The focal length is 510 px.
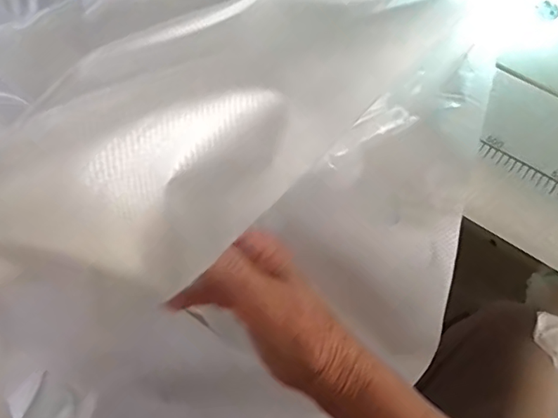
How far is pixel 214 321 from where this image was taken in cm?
51.9

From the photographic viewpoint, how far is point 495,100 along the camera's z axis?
36.2cm

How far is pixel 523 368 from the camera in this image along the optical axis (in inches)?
18.27

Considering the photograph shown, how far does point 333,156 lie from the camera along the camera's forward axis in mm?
356

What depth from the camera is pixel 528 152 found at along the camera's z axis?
1.142 feet

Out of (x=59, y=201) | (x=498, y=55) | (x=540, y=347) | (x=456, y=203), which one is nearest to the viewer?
(x=59, y=201)

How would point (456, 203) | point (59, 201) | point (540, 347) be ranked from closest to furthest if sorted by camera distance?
point (59, 201)
point (456, 203)
point (540, 347)

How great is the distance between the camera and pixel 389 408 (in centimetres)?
28.2

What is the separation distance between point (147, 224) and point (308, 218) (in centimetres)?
13.9

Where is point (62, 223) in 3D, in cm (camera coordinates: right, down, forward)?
(-9.5, 0.6, 23.6)

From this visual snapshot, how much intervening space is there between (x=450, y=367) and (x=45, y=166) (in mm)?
415

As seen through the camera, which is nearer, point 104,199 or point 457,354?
point 104,199

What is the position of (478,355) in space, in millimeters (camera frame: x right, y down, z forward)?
(195, 143, 489)

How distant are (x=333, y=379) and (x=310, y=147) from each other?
12.8 cm

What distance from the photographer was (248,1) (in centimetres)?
31.3

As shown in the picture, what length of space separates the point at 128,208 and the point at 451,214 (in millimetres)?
209

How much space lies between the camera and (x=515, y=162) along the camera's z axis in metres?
0.35

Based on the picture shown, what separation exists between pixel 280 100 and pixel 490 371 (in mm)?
353

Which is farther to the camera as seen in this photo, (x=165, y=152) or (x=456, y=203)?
(x=456, y=203)

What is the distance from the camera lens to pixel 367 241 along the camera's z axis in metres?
0.36

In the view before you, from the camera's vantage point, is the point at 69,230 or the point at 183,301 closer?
the point at 69,230

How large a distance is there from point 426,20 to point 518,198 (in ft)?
0.45

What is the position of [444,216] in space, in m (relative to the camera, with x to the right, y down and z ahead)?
(0.113, 0.005, 0.343)
